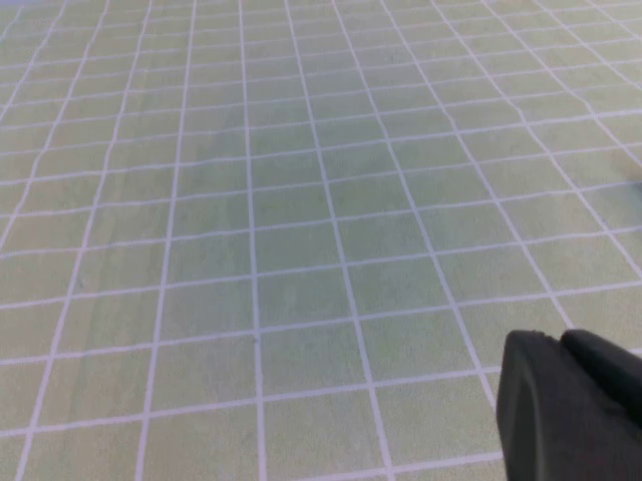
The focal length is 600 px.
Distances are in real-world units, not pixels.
* **direct distance the spot at pixel column 514, row 217–the spot at pixel column 472, row 249:** 0.040 m
* **the spot at pixel column 392, row 448-the spot at pixel column 187, row 30 closer to camera:** the spot at pixel column 392, row 448
* **estimated depth of the spot at pixel column 624, row 267:** 0.332 m
* **foreground pick, the spot at pixel column 321, row 266 vs the spot at pixel column 303, row 382:** the spot at pixel column 303, row 382
* **viewer distance to the spot at pixel column 472, row 249:** 0.352 m
* **viewer distance to the spot at pixel column 514, row 217:** 0.371 m
* **range the spot at pixel column 321, row 266 to the spot at pixel column 187, row 30:** 0.420 m
